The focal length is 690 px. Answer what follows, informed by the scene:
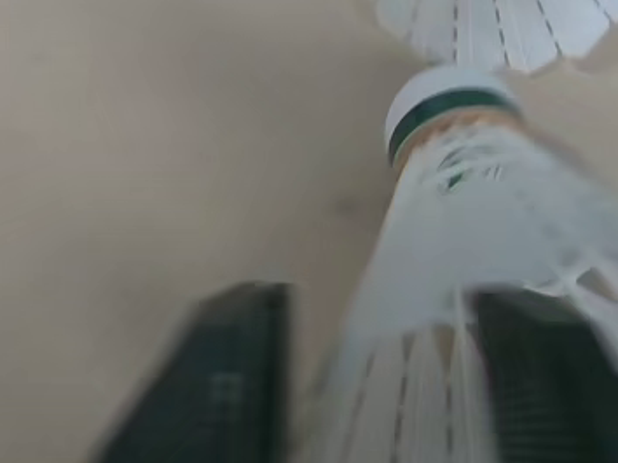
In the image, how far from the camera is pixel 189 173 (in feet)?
0.42

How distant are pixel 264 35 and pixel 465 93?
50 mm

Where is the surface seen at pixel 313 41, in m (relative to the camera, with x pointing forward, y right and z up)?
(0.150, 0.001, 0.042)

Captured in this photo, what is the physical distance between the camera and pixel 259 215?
124 mm

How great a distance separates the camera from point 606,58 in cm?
14.9

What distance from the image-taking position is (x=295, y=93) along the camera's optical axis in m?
0.14

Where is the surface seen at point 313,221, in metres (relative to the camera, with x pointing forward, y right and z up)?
(0.125, 0.001, 0.002)

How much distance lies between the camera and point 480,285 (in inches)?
3.99

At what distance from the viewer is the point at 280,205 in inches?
4.94

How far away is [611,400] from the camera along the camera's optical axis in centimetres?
6.7

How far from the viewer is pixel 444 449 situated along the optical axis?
0.09 meters

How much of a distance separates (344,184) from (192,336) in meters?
0.06

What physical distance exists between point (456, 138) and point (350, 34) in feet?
0.16

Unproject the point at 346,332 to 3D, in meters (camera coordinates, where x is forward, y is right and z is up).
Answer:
(0.108, 0.006, -0.016)

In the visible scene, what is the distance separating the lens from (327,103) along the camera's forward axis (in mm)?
140
